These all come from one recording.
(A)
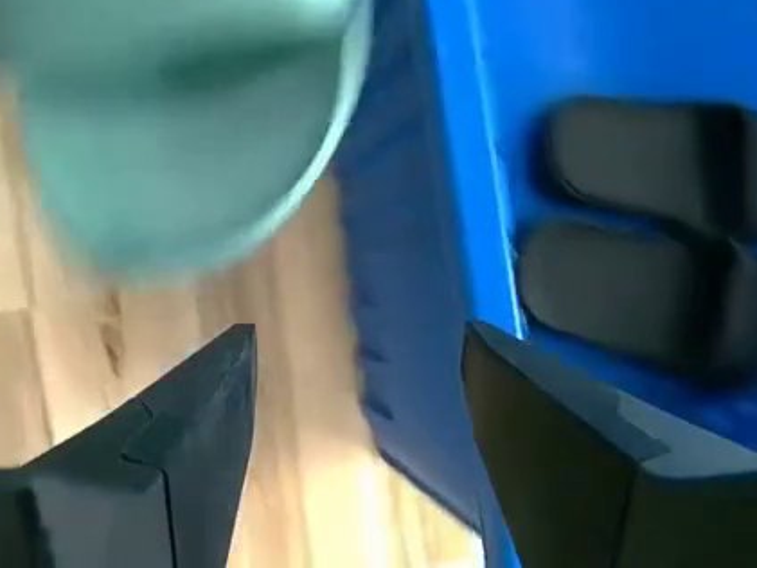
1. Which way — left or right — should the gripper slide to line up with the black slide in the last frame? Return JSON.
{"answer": "right"}
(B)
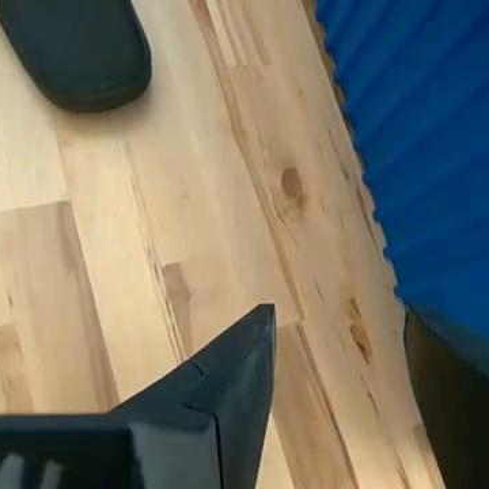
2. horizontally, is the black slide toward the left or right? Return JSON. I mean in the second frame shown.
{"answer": "left"}
